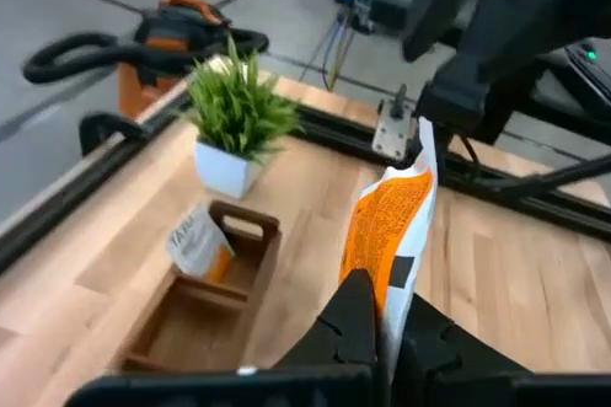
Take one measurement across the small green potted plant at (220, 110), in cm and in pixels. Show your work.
Real size ≈ 11.8 cm
Edge pixels: (189, 86), (272, 152)
Size in the image = √((272 - 189)² + (152 - 86)²) = 106 px
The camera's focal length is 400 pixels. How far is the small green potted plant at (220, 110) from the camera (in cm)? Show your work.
Depth = focal length · real size / size in the image = 400 · 11.8 / 106 = 44.5 cm
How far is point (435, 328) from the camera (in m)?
0.07
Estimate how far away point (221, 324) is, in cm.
36.1
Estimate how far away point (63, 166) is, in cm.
156.7
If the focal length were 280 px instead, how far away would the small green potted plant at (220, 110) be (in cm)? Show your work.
Depth = focal length · real size / size in the image = 280 · 11.8 / 106 = 31.2 cm
